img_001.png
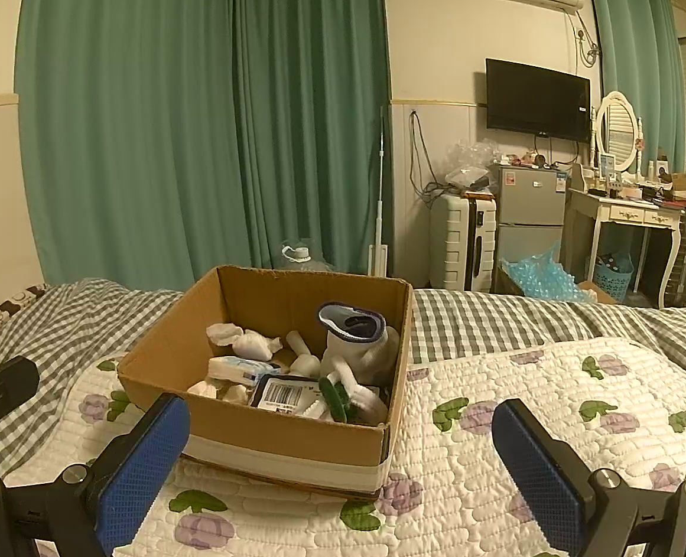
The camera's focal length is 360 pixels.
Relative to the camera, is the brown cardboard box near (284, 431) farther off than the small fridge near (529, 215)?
no
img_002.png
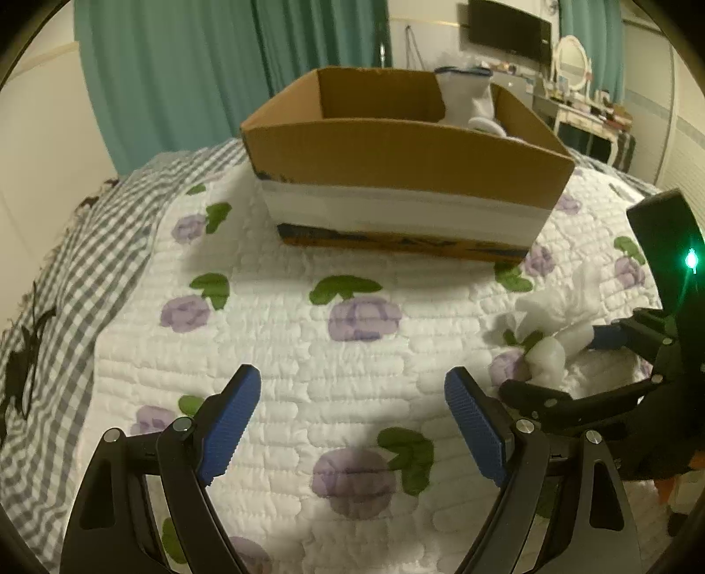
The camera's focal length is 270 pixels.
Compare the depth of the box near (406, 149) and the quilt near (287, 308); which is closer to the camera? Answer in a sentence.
It's the box.
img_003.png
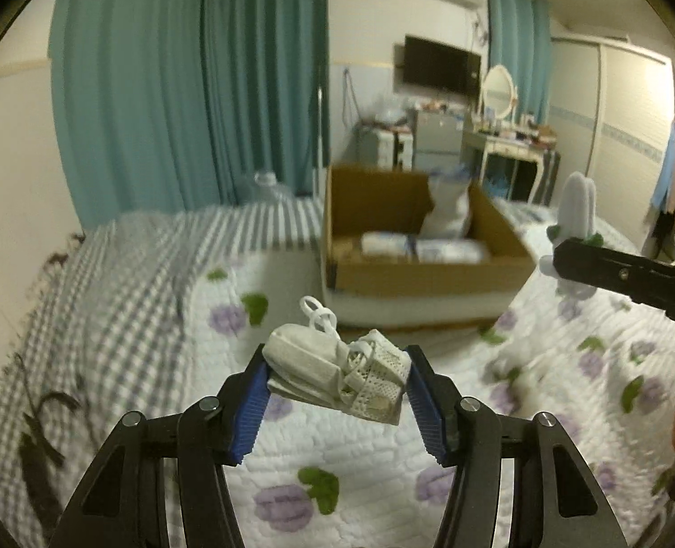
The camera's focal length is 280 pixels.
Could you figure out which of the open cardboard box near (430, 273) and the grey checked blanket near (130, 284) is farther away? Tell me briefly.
The grey checked blanket, by depth.
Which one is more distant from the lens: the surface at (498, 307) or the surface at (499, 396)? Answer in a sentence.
The surface at (498, 307) is the more distant one.
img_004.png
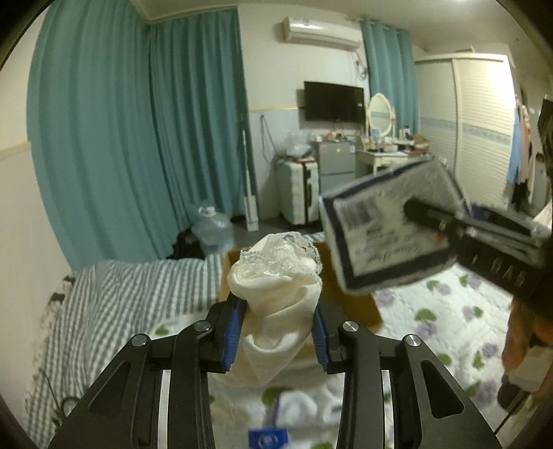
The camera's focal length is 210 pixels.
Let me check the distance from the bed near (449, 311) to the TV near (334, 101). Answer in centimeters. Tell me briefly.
Approximately 218.3 cm.
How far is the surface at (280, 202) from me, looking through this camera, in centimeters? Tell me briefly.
Roughly 220.4 cm from the viewpoint.
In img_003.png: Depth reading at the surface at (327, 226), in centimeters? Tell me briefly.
About 23.9 cm.
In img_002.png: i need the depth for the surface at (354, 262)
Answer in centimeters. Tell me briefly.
21.6 cm, roughly.
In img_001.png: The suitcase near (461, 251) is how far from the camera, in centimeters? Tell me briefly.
About 176.0 cm.
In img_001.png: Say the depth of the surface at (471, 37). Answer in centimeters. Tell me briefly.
172.3 cm from the camera.
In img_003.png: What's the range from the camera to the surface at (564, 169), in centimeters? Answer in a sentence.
It's 181.8 cm away.
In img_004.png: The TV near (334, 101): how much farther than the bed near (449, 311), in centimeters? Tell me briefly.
155.6 cm, approximately.
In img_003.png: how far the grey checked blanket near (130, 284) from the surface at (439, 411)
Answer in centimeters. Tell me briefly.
Approximately 34.8 cm.
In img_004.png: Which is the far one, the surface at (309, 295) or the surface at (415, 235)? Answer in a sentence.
I'd go with the surface at (415, 235).
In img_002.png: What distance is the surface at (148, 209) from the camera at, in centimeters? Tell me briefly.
25.9 cm or so.
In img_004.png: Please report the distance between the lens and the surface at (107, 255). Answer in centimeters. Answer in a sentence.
The depth is 82.7 cm.
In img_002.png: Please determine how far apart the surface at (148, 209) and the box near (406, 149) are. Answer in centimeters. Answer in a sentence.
They're about 31.2 cm apart.
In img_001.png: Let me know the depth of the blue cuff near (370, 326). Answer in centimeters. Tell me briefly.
Roughly 29.4 cm from the viewpoint.
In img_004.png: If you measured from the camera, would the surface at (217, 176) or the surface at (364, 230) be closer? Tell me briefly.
The surface at (364, 230), I think.
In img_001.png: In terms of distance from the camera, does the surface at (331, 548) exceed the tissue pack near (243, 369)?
no
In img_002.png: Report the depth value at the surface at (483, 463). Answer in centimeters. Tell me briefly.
7.0 cm from the camera.
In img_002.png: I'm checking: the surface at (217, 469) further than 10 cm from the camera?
no
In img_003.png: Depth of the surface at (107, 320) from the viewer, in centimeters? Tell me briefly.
21.3 cm from the camera.
